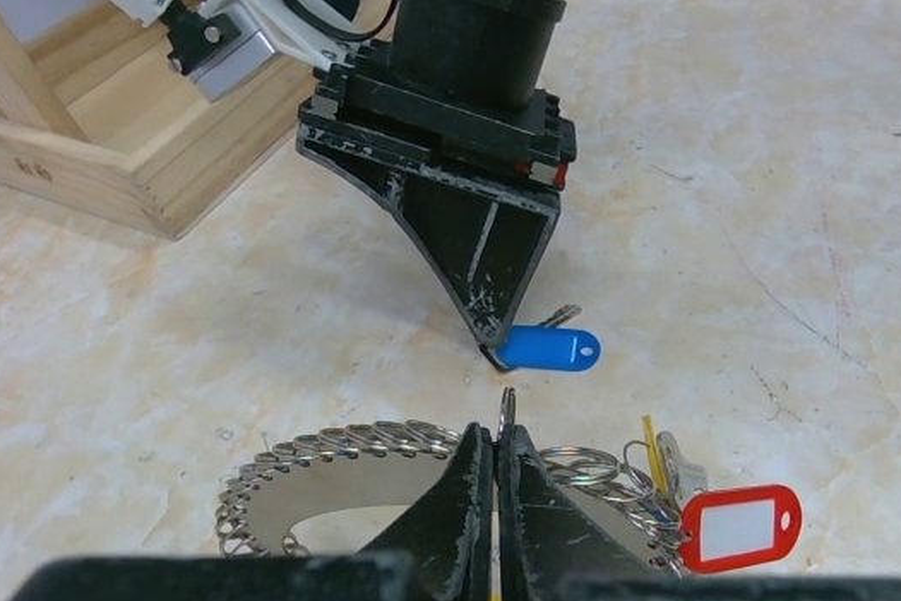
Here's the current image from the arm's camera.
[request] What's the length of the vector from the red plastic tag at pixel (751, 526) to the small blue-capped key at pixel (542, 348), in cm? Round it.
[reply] roughly 14 centimeters
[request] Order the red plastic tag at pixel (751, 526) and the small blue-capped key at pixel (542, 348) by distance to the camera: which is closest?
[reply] the red plastic tag
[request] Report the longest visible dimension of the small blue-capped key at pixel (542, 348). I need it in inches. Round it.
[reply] roughly 2 inches
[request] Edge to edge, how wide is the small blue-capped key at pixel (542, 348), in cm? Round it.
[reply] roughly 2 centimeters
